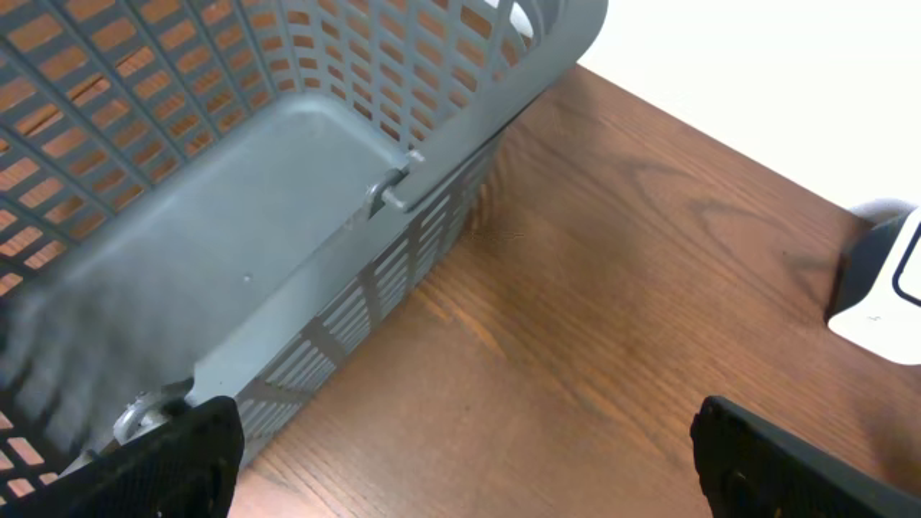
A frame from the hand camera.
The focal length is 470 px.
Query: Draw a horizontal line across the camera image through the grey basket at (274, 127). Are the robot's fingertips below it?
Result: Yes.
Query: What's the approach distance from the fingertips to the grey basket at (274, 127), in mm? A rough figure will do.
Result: Close to 400 millimeters.
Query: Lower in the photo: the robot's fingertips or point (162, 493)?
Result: In the photo, point (162, 493) appears lower than the robot's fingertips.
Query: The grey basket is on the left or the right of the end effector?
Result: My answer: left.
